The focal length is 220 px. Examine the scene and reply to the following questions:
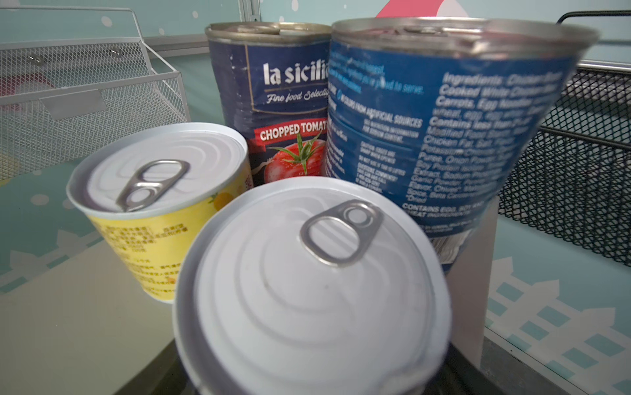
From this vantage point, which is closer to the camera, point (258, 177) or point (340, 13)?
point (258, 177)

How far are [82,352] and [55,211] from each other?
47.0 centimetres

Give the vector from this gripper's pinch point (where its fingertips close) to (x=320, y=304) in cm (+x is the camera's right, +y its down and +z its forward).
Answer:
(0.4, -2.3, -3.7)

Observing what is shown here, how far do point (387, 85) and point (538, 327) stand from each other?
0.566 meters

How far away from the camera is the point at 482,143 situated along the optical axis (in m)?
0.067

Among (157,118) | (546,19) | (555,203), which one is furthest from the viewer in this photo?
(157,118)

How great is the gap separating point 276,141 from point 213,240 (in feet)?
0.229

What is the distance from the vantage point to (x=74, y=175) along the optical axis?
0.094 metres

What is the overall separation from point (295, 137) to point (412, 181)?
0.073m

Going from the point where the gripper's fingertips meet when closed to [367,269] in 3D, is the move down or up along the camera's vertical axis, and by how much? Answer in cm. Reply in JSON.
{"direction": "up", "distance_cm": 2.9}

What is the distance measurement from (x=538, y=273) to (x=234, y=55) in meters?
0.517

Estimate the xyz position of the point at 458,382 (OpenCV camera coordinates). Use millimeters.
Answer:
(35, 43, 52)

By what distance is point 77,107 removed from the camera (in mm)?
259

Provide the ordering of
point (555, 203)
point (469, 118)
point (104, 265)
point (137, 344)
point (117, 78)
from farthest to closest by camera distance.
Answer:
point (117, 78) → point (555, 203) → point (104, 265) → point (137, 344) → point (469, 118)

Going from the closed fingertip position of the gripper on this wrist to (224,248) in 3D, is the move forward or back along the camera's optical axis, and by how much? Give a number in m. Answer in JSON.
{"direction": "back", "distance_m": 0.024}

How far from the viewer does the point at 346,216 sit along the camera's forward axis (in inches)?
3.14

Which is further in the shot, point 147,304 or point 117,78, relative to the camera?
point 117,78

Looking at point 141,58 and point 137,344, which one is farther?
point 141,58

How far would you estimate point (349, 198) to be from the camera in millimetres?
87

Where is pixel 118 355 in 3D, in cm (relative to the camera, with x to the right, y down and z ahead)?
(-8.6, 7.0, 9.9)

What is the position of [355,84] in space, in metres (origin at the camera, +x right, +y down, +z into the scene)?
(0.016, -0.034, 0.077)

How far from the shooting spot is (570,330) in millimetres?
361

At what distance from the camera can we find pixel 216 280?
0.063 m

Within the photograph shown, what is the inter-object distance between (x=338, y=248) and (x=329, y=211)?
16mm

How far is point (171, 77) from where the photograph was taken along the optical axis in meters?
0.314

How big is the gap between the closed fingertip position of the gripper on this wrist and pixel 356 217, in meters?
0.047

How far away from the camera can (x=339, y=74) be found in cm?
8.6
